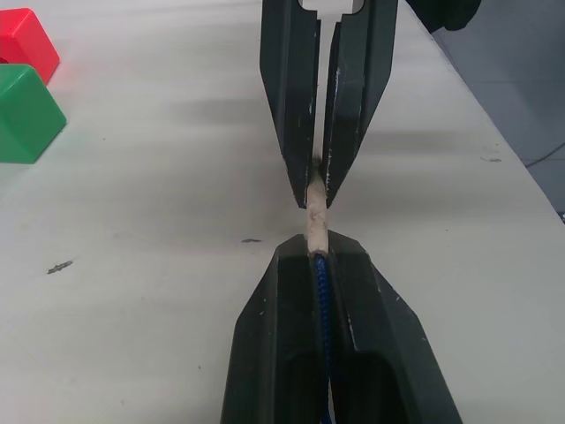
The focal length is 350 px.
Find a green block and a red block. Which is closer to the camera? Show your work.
Green block: pixel (32, 119), depth ≈ 14.3 cm
Red block: pixel (26, 44), depth ≈ 17.2 cm
Comparison: 14.3 < 17.2
Closer: green block
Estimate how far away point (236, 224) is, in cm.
11.7
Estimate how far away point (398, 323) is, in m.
0.064
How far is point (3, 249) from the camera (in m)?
0.120
